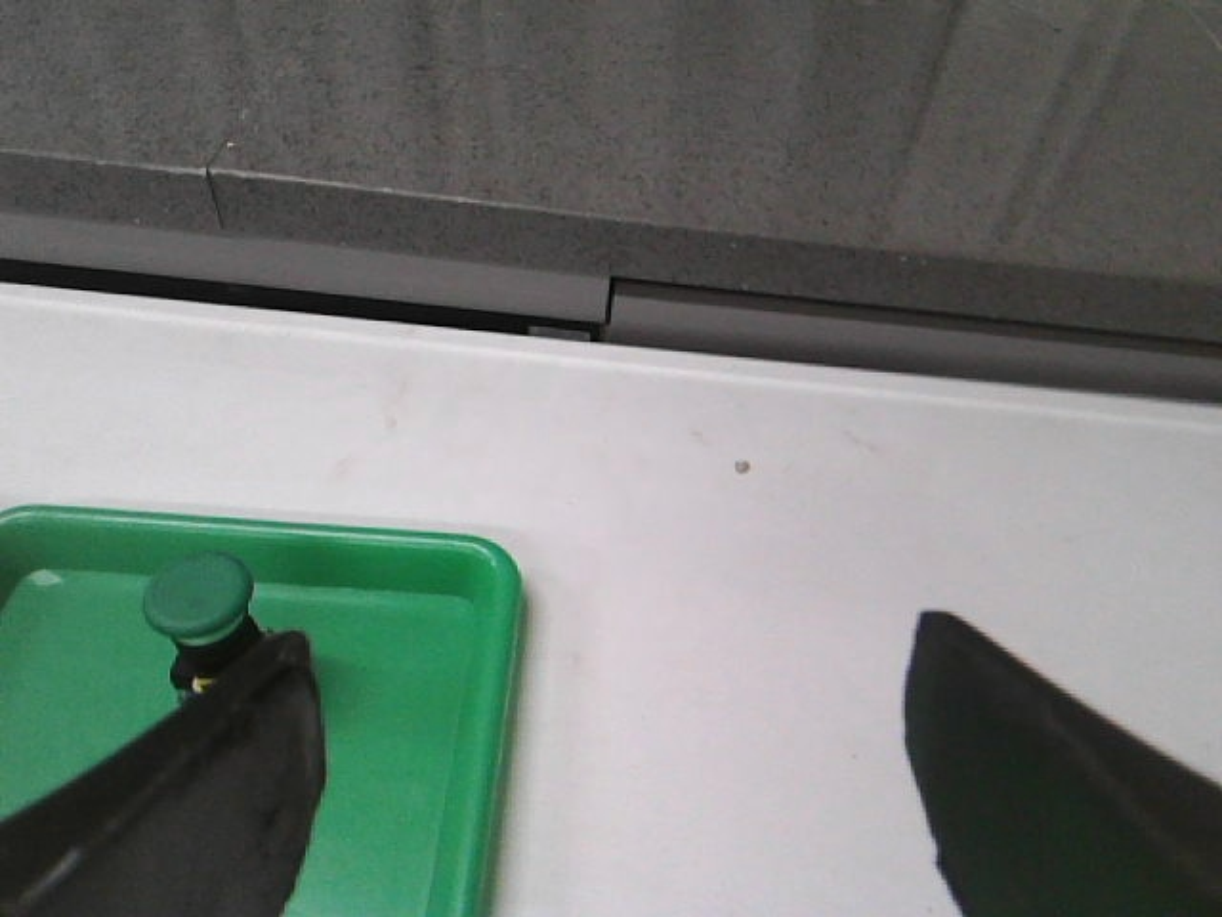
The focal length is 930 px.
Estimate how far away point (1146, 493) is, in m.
0.541
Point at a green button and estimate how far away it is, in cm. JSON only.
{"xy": [197, 600], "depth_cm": 35.0}
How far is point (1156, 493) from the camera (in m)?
0.541
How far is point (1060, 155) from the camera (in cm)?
62.1
